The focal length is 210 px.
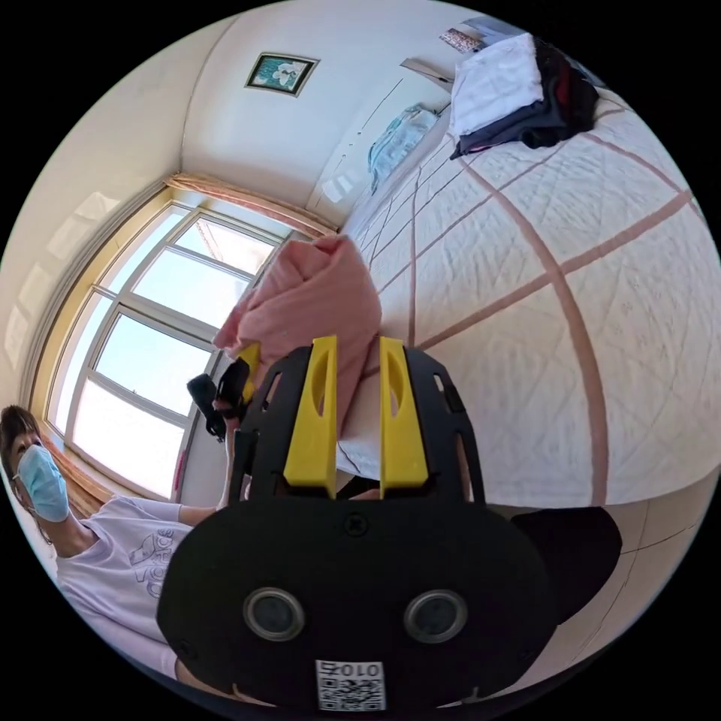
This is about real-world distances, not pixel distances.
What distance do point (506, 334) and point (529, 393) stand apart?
0.048 metres

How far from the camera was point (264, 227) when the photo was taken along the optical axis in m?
1.598

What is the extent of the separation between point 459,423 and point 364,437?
7.93 inches

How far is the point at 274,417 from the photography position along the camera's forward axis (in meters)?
0.076

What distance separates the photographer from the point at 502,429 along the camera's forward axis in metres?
0.122

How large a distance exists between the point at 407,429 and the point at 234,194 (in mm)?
2172

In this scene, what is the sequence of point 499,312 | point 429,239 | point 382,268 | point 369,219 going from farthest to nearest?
point 369,219, point 382,268, point 429,239, point 499,312

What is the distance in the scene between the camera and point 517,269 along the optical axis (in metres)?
0.132

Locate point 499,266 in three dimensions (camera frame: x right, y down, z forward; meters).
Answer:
(0.126, -0.091, 0.151)

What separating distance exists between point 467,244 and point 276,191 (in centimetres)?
207.2

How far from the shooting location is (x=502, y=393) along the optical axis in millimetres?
128

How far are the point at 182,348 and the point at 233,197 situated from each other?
1.314 meters

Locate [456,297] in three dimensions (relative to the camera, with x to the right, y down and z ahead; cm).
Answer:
(9.8, -7.0, 19.0)

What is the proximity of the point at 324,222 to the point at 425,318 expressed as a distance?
6.216 feet

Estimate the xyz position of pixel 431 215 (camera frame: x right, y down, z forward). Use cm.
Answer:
(13.0, -26.9, 30.1)

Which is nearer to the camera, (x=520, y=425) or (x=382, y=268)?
(x=520, y=425)

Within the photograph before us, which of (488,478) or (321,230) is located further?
(321,230)

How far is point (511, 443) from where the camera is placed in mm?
115

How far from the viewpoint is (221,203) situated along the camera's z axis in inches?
54.52

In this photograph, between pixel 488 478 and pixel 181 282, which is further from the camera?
pixel 181 282

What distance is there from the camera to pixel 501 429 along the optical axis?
12.3 centimetres

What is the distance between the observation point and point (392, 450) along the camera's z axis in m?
0.067

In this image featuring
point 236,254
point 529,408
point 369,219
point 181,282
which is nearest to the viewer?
point 529,408
